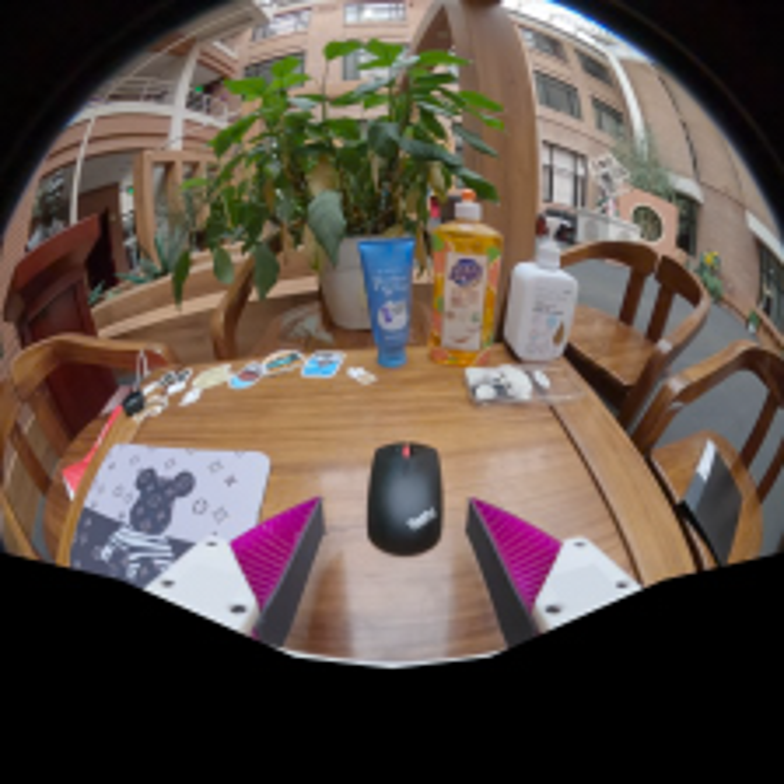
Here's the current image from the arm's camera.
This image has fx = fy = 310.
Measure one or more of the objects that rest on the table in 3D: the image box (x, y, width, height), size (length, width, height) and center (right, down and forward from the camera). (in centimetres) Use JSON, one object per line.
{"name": "black computer mouse", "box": [368, 444, 73, 112], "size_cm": [8.7, 5.3, 2.6], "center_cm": [0.9, 8.2, 22.2]}

